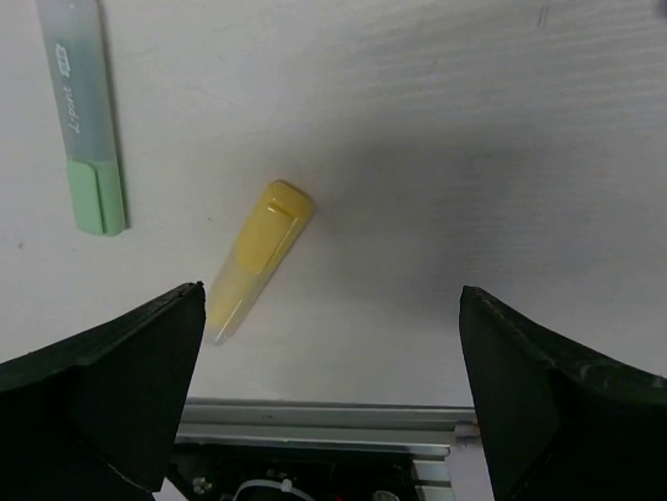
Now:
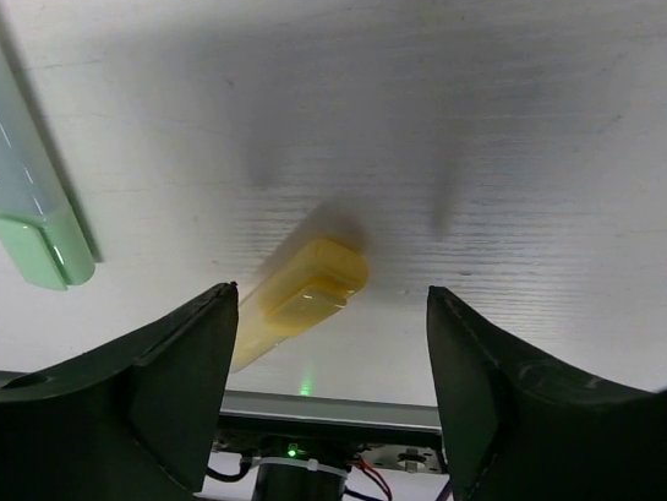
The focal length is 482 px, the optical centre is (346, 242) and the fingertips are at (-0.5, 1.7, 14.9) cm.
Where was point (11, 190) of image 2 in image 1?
[86, 137]
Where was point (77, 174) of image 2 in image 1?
[127, 138]
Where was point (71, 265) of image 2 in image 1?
[109, 215]
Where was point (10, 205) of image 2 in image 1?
[82, 150]
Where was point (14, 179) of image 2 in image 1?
[89, 128]
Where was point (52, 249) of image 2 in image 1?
[99, 193]
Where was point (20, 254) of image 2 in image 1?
[78, 196]
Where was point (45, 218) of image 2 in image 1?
[101, 164]
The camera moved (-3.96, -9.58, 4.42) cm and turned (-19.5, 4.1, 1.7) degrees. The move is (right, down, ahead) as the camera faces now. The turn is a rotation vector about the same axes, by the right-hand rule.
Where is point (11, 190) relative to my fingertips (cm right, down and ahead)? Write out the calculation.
Match in image 1: (86, 137)
Lens distortion: small
Without the rotation = (86, 137) rotated by (19.5, -4.1, -1.7) degrees = (-11, -57)
Parallax in y = -57 - 190 = -247 px
Pixels from centre = -57 - 242 = -299 px
Depth = (focal length · move down - pixels from centre · move ahead) / parallax = (482 · (-9.58) - (-299) · 4.42) / (-247) = (-4617.56 - (-1321.58)) / (-247) = -3295.98 / (-247) = 13.3 cm
Right of the camera ≈ -9.4 cm
Down from the camera ≈ -1.5 cm
Offset = (right, down, depth) - fingertips = (-9.4, -1.5, 13.3) - (-0.5, 1.7, 14.9) = (-8.9, -3.2, -1.6) cm
Between the fingers? no
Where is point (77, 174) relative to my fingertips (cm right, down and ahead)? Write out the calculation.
Match in image 1: (127, 138)
Lens distortion: small
Without the rotation = (127, 138) rotated by (19.5, -4.1, -1.7) degrees = (40, -55)
Parallax in y = -55 - 174 = -229 px
Pixels from centre = -55 - 242 = -297 px
Depth = (focal length · move down - pixels from centre · move ahead) / parallax = (482 · (-9.58) - (-297) · 4.42) / (-229) = (-4617.56 - (-1312.74)) / (-229) = -3304.82 / (-229) = 14.4 cm
Right of the camera = (x - centre x) · depth / focal length = (77 - 346) · 14.4 / 482 = -8.0 cm
Down from the camera = (y - centre y) · depth / focal length = (174 - 242) · 14.4 / 482 = -2.0 cm
Offset = (right, down, depth) - fingertips = (-8.0, -2.0, 14.4) - (-0.5, 1.7, 14.9) = (-7.5, -3.7, -0.5) cm
Between the fingers? no
